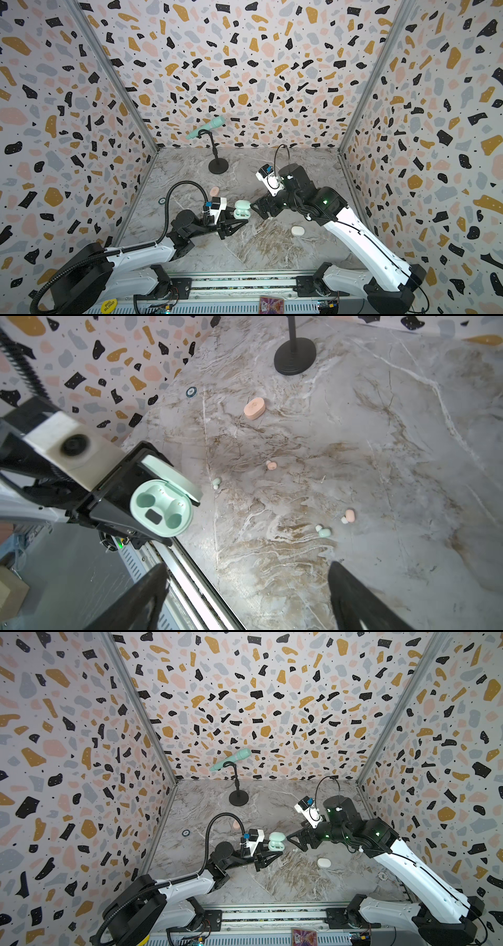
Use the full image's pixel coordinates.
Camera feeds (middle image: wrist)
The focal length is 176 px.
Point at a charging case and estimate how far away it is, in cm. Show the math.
Pixel: (162, 509)
Endpoints: (140, 485), (191, 518)
Apparent size = √((191 − 140)² + (518 − 485)²) = 61 px
Real size ≈ 5.9 cm
Distance from the camera = focal length × real size ÷ apparent size = 176 × 5.9 ÷ 61 = 17.0 cm
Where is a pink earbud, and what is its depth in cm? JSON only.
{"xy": [271, 465], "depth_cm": 40.6}
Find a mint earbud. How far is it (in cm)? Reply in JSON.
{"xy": [216, 482], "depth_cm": 43.8}
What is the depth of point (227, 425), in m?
0.500
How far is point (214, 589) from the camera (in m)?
0.373
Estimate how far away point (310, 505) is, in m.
0.362
